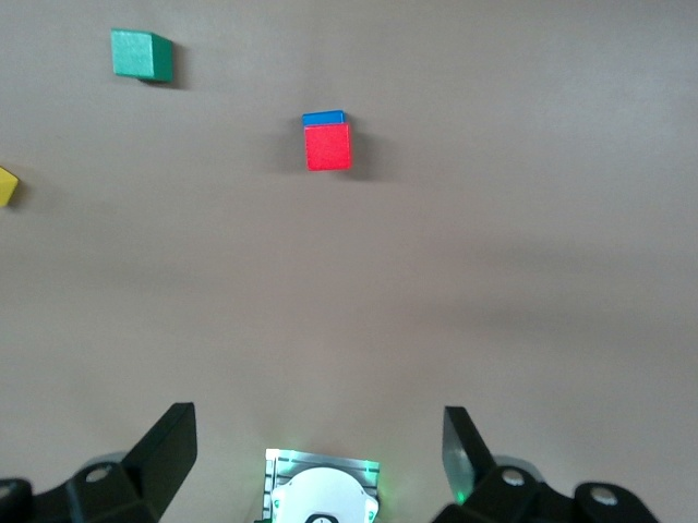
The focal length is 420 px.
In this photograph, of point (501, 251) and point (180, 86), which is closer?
point (180, 86)

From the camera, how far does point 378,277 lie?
610 millimetres

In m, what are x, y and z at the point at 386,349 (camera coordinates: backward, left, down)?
(-0.645, -0.053, 0.131)

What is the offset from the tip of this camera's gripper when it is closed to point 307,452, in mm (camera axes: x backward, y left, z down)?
(-549, 65, 262)

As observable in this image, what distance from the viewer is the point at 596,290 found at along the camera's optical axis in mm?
604

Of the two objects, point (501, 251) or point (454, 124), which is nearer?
point (454, 124)

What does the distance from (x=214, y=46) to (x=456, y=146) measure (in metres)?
0.332

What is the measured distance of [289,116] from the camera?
547mm

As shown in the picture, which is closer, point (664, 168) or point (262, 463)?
point (664, 168)

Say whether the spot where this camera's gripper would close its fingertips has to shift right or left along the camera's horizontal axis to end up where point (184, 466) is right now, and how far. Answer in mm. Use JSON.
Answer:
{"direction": "left", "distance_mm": 46}

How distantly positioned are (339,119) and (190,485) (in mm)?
676

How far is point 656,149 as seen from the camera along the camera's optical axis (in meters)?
0.543

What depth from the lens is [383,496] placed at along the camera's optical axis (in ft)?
2.415

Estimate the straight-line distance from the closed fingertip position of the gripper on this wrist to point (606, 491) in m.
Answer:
0.097

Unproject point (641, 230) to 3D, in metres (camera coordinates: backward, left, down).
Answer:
(-0.575, -0.399, -0.045)

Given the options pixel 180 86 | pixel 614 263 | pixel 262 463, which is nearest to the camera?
pixel 180 86

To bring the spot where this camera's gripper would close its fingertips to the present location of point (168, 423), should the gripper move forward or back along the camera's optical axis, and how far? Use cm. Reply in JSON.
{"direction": "back", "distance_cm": 3.2}

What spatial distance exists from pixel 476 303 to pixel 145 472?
1.827 ft

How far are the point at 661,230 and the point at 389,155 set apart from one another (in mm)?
388

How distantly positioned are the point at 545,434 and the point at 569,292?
24.9 cm

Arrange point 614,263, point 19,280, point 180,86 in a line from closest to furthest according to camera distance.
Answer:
point 180,86, point 614,263, point 19,280

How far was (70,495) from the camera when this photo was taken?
0.098 m

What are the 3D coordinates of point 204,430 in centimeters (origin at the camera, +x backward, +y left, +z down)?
(-70.6, 24.8, 28.2)

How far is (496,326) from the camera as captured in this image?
627 mm

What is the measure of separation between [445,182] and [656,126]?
0.896ft

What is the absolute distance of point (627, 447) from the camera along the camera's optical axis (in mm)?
685

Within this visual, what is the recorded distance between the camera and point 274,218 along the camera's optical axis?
0.589 metres
